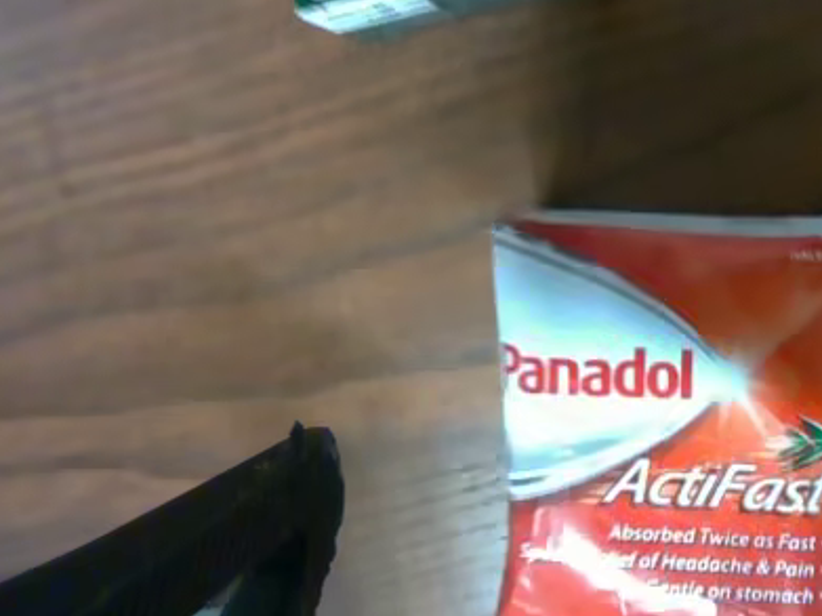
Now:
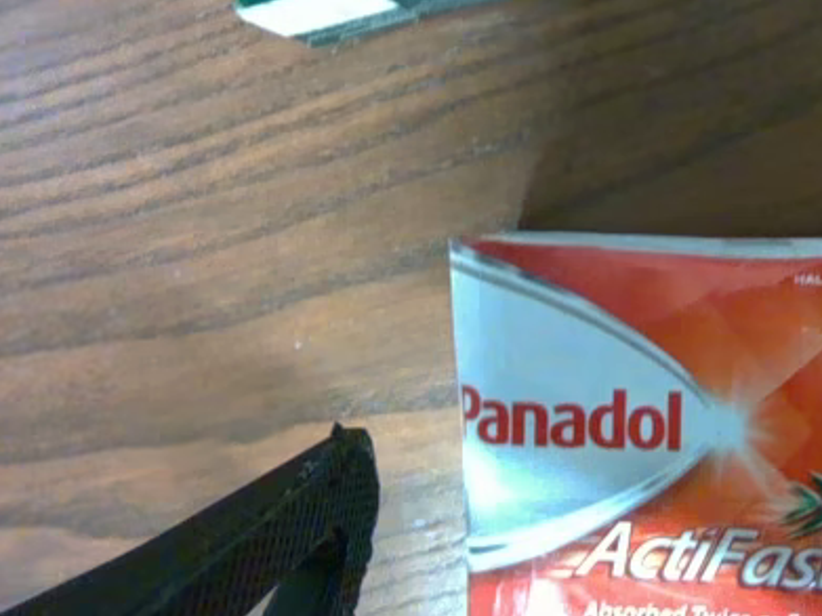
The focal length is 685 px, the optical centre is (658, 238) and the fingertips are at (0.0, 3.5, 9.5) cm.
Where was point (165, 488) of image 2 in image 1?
[226, 438]
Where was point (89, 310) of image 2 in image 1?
[155, 278]
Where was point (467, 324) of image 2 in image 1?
[508, 292]
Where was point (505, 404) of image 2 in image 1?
[542, 360]
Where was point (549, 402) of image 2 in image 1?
[580, 358]
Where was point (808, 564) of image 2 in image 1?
[798, 493]
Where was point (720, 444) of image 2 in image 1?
[725, 394]
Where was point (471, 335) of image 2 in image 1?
[512, 301]
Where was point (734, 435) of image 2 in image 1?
[738, 386]
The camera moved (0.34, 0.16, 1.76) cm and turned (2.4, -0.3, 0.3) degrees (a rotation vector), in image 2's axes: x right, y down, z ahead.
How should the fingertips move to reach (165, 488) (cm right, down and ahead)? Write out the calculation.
Same point in image 1: (226, 438)
Lens distortion: small
With the camera's turn undone = (226, 438) rotated by (-2.4, 0.3, -0.3) degrees = (226, 471)
Parallax in x = 226 - 165 = 61 px
Pixels from centre = 226 - 658 = -432 px
Depth = (focal length * move right - pixels from centre * move ahead) / parallax = (685 * 0.34 - (-432) * 1.76) / 61 = (232.9 - (-760.32)) / 61 = 993.22 / 61 = 16.3 cm
Right of the camera ≈ -11.9 cm
Down from the camera ≈ 6.0 cm
Offset = (right, down, depth) - fingertips = (-11.9, 6.0, 16.3) - (0.0, 3.5, 9.5) = (-11.9, 2.5, 6.8) cm
Between the fingers? no
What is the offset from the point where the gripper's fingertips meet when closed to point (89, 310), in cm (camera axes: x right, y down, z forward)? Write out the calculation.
Same point in image 1: (155, 278)
Lens distortion: small
With the camera's turn undone = (155, 278) rotated by (-2.4, 0.3, -0.3) degrees = (159, 309)
Parallax in x = 159 - 89 = 70 px
Pixels from centre = 159 - 658 = -499 px
Depth = (focal length * move right - pixels from centre * move ahead) / parallax = (685 * 0.34 - (-499) * 1.76) / 70 = (232.9 - (-878.24)) / 70 = 1111.14 / 70 = 15.9 cm
Right of the camera ≈ -13.4 cm
Down from the camera ≈ 1.7 cm
Offset = (right, down, depth) - fingertips = (-13.4, 1.7, 15.9) - (0.0, 3.5, 9.5) = (-13.4, -1.8, 6.4) cm
Between the fingers? no
